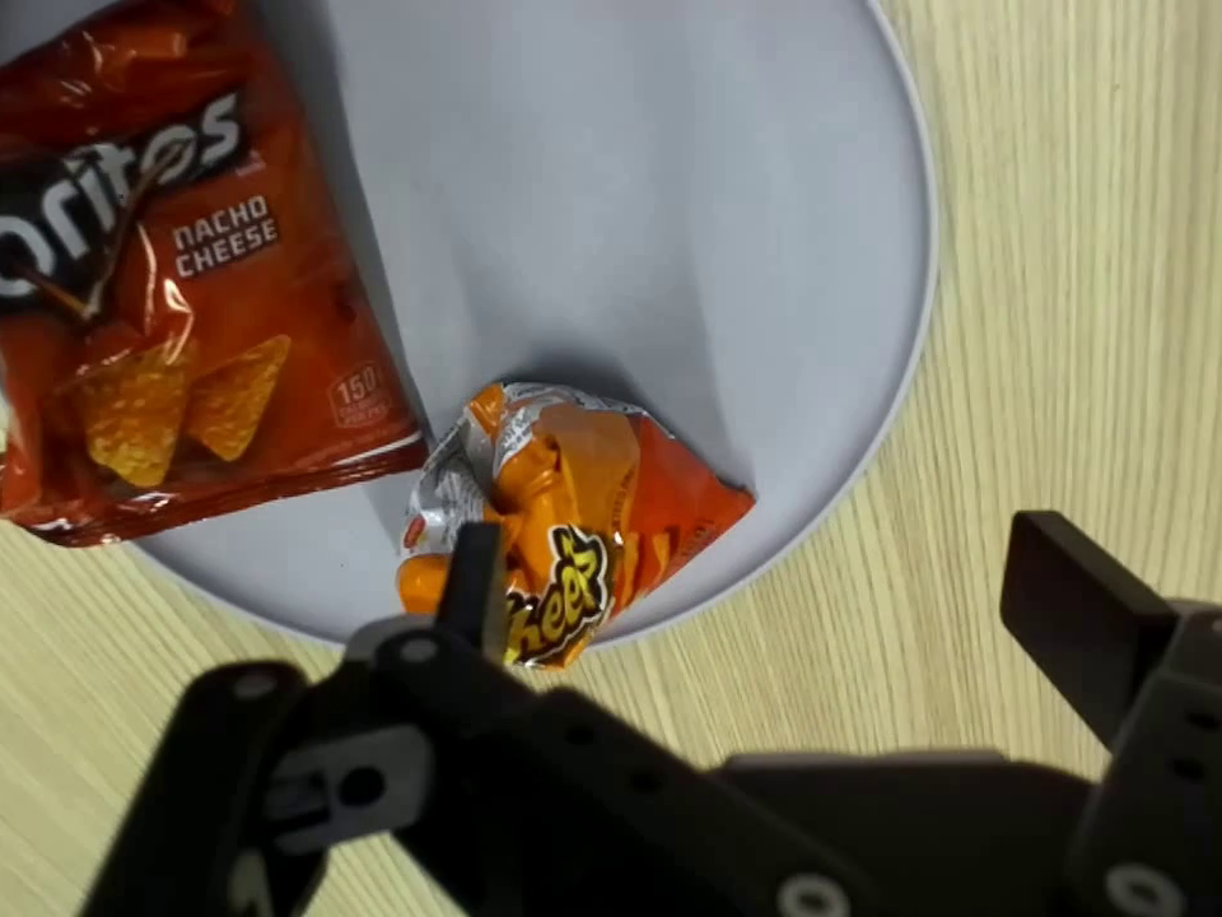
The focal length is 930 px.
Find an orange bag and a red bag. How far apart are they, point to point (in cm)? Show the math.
Orange bag: pixel (587, 510), depth ~ 23.4 cm
Red bag: pixel (140, 282), depth ~ 21.1 cm
Difference in the image plane ~ 11.5 cm
Depth difference = 23.4 - 21.1 = 2.3 cm
Total distance = sqrt(difference in the image plane**2 + depth difference**2) = sqrt(11.5**2 + 2.3**2) = 11.7 cm
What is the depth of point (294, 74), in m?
0.234
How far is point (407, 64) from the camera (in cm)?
23.4
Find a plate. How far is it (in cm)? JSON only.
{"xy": [802, 190], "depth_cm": 25.2}
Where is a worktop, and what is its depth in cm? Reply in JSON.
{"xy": [1157, 256], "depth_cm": 27.1}
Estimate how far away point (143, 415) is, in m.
0.227
